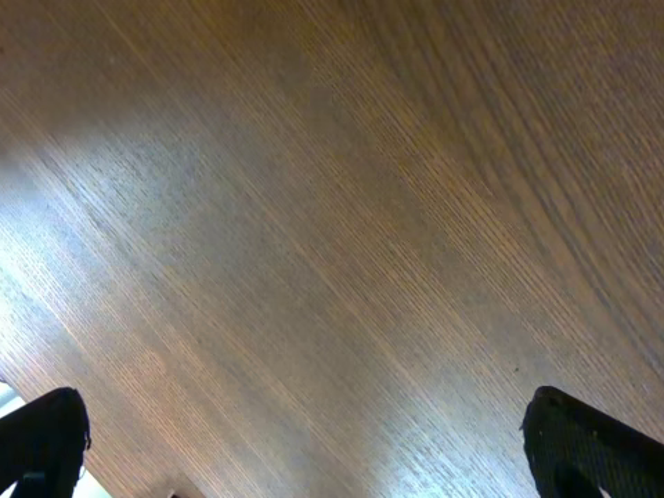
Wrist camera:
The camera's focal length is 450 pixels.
<question>Pixel [558, 414] and pixel [443, 213]: distance? I need it in cm.</question>
<answer>15.6 cm.</answer>
<question>Which of these is closer to the viewer: pixel [558, 414] or pixel [585, 303]?</question>
<answer>Pixel [558, 414].</answer>
<question>Quick check: how far is pixel [585, 303] from pixel [484, 423]? I need it in cm.</question>
<answer>8.9 cm.</answer>
<question>Looking at this photo, what's the depth of pixel [638, 389]? I need it in cm.</question>
<answer>23.6 cm.</answer>
<question>What depth would a depth sensor at the camera report for pixel [217, 235]? I need it in cm.</question>
<answer>26.6 cm.</answer>
<question>Tell me how far into the scene pixel [484, 423] sits, measured from the camera. I need it in cm.</question>
<answer>26.2 cm.</answer>
